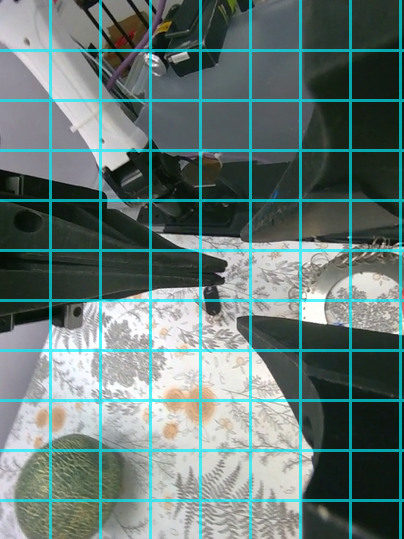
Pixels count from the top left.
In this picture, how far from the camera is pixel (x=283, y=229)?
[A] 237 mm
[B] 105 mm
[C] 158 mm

[B]

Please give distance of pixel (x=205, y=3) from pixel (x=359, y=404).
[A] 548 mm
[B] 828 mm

[B]

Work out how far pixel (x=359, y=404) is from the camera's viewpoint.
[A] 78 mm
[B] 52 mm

[B]

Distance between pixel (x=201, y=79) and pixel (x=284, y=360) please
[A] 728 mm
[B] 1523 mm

[A]

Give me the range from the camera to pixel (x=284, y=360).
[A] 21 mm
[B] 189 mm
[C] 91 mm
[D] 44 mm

[C]

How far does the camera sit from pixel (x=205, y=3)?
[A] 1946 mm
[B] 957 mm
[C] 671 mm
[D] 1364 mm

[C]

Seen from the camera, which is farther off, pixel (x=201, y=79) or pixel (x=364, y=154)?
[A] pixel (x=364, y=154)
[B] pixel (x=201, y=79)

[B]

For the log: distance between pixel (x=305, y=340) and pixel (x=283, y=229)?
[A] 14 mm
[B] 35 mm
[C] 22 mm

[B]

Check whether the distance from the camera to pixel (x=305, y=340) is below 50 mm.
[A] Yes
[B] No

[B]

